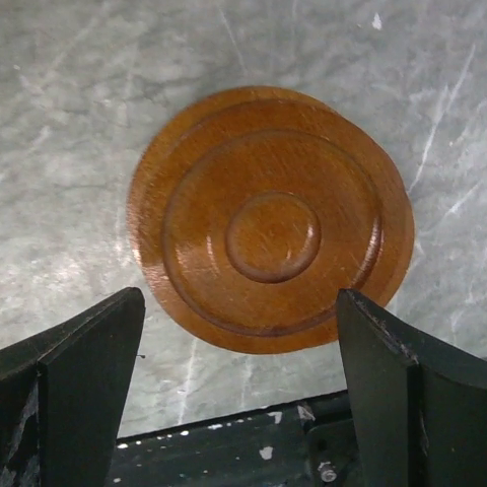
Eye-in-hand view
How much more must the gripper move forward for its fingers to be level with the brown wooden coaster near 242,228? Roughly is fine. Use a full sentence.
In the pointing direction, the distance still to close between the jaws and the brown wooden coaster near 242,228 is 0.04 m.
